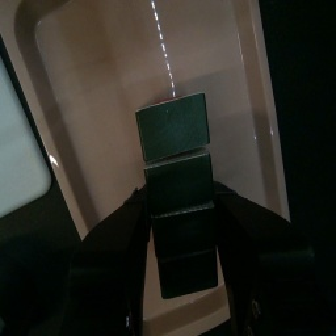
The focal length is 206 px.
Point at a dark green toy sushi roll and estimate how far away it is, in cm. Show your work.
Location: (174, 132)
Edge pixels: (139, 136), (207, 119)
Size in the image = √((207 − 139)² + (136 − 119)²) = 70 px
True size ≈ 3.6 cm
Distance = focal length × true size ÷ size in the image = 206 × 3.6 ÷ 70 = 10.6 cm
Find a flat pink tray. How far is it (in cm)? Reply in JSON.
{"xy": [118, 79], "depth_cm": 13.9}
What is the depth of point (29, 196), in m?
0.140
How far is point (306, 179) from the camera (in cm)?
17.8
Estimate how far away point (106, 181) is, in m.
0.149
